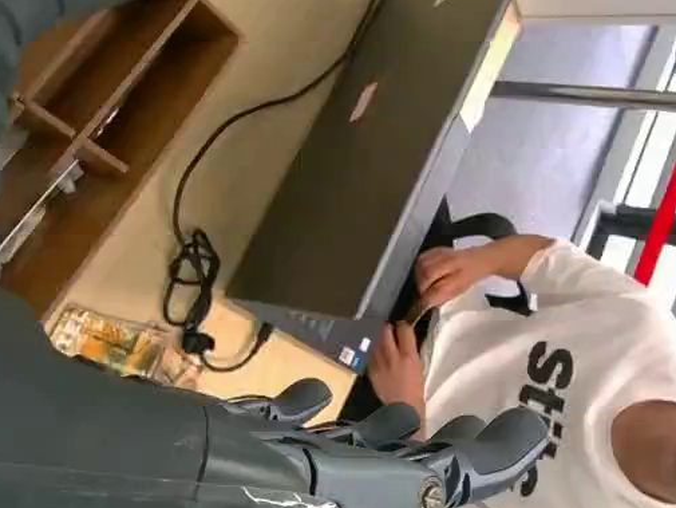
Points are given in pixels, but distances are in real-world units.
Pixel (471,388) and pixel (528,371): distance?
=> Roughly 100 mm in a straight line.
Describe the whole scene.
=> A light-coloured desk holds a large dark computer-like case, a bundled black cable and a wooden organiser with compartments. A person in a white T-shirt with black lettering sits at the desk with their hands close together near the case. Dark grey robotic fingers reach in from the lower part of the view.
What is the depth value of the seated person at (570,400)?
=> Depth: 882 mm.
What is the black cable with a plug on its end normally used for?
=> Supplying electrical power to a device
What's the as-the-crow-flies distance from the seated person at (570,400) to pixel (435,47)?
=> Looks like 685 mm.
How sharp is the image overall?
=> It is somewhat soft, with fine details such as small labels blurred.
